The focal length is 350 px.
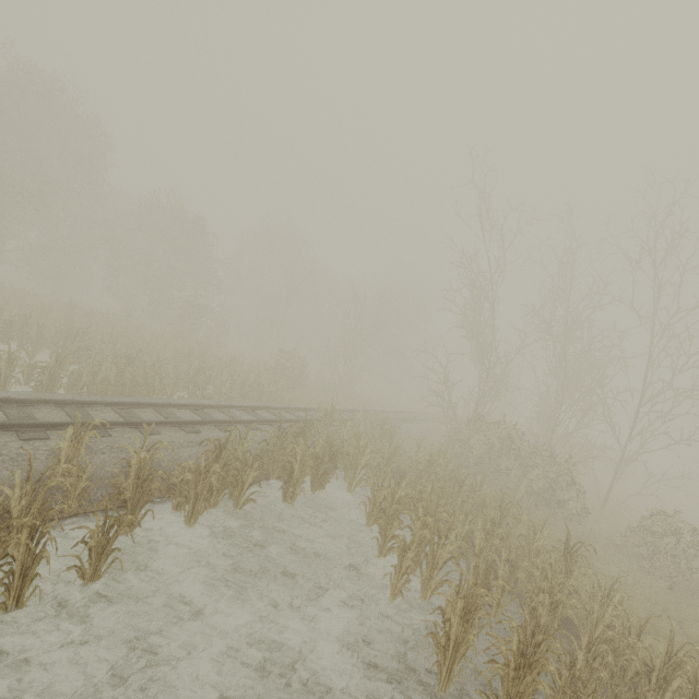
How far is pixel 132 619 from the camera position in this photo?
5.14 m

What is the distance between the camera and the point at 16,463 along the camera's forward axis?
21.6 feet

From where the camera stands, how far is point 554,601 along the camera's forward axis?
20.9ft

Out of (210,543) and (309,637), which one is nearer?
(309,637)

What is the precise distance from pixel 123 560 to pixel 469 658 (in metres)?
6.34

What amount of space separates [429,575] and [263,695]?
12.5 ft

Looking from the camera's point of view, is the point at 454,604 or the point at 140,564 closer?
the point at 454,604

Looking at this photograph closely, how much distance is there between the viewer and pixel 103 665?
4434 mm

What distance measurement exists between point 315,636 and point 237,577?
1.77 meters

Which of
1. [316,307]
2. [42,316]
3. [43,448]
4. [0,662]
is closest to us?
[0,662]

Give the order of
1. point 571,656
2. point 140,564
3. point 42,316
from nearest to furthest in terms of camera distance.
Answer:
point 571,656, point 140,564, point 42,316

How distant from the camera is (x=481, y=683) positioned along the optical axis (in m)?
5.75

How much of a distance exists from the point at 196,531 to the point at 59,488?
266cm

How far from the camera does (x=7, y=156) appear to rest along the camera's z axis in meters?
22.5

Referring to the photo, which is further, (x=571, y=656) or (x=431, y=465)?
(x=431, y=465)

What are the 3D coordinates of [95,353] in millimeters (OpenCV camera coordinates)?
(-9865, 149, 13578)

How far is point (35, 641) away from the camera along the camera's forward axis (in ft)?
14.7

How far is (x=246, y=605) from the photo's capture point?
5.96m

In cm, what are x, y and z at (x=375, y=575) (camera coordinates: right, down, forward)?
(57, 499, 774)

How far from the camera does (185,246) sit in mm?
27953

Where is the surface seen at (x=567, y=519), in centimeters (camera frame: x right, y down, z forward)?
(850, 662, 1363)

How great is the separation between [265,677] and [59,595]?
328cm
